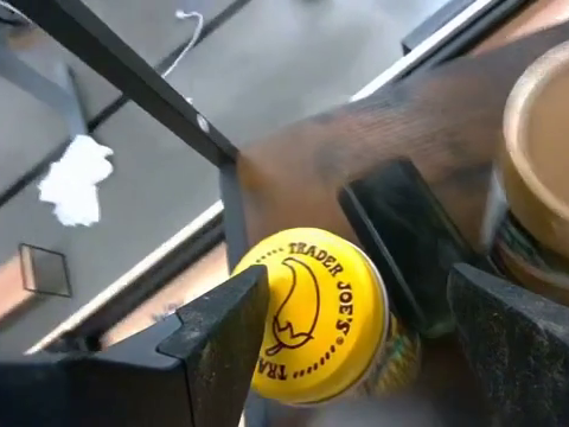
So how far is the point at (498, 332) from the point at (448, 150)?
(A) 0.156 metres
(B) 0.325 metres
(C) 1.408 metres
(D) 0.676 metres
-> (A)
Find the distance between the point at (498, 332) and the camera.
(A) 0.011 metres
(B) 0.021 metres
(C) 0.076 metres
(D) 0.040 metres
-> (C)
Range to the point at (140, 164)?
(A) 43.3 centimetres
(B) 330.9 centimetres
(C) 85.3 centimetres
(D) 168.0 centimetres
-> (D)
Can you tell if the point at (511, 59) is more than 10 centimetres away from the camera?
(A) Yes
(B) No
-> (A)
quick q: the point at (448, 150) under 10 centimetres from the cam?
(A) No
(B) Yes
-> (A)
